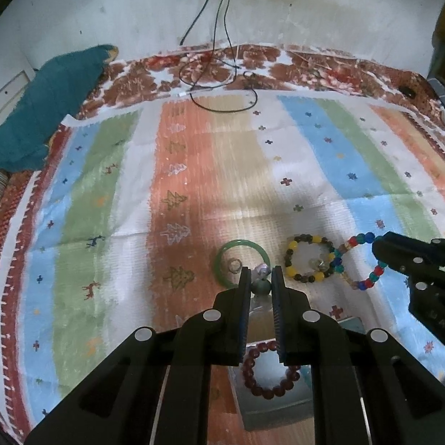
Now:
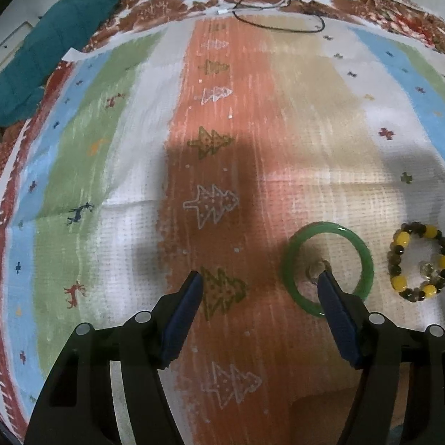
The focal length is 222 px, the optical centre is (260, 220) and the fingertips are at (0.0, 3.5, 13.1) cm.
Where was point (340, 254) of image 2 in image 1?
[249, 257]
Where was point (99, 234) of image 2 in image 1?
[110, 252]
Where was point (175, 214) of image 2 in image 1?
[156, 239]
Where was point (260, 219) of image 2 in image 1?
[201, 240]
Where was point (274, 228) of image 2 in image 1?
[209, 244]
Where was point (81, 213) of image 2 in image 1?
[96, 241]
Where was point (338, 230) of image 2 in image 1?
[247, 244]
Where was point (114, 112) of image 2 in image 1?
[111, 177]
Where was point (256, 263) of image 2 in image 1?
[199, 263]
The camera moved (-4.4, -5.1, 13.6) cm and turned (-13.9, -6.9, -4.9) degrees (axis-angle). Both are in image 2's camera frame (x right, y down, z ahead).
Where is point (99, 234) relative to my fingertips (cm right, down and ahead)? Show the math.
Same point in image 1: (110, 252)
Lens distortion: too large to triangulate
Estimated depth ≈ 15.8 cm
Right of the camera ≈ -14.2 cm
Down from the camera ≈ 1.2 cm
Offset = (right, down, depth) - fingertips = (-14.2, 1.2, 15.8) - (0.0, 3.5, 13.1) = (-14.2, -2.3, 2.7) cm
Between the fingers? no
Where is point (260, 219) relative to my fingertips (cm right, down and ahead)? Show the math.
Same point in image 1: (201, 240)
Lens distortion: small
Without the rotation = (201, 240) rotated by (13.9, 6.9, 4.9) degrees = (229, 182)
Disparity in y = 182 - 219 = -37 px
Pixels from centre = 182 - 220 = -38 px
Depth = (focal length * move down - pixels from centre * move ahead) / disparity = (222 * (-5.1) - (-38) * 13.6) / (-37) = (-1132.2 - (-516.8)) / (-37) = -615.4 / (-37) = 16.6 cm
Right of the camera = (x - centre x) * depth / focal length = (260 - 260) * 16.6 / 222 = 0.0 cm
Down from the camera = (y - centre y) * depth / focal length = (219 - 220) * 16.6 / 222 = -0.1 cm
Offset = (right, down, depth) - fingertips = (0.0, -0.1, 16.6) - (0.0, 3.5, 13.1) = (0.0, -3.6, 3.5) cm
Between the fingers? no
